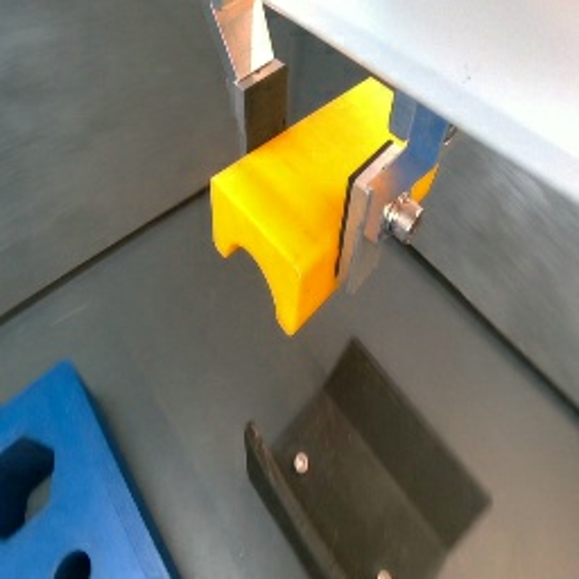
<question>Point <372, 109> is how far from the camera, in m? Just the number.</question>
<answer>0.165</answer>
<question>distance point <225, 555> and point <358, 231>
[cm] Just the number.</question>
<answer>20.0</answer>
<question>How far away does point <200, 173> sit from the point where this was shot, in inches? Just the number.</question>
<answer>14.7</answer>
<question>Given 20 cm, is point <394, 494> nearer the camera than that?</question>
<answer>no</answer>
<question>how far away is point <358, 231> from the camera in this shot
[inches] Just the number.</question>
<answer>4.3</answer>
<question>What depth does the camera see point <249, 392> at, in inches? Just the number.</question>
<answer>11.2</answer>
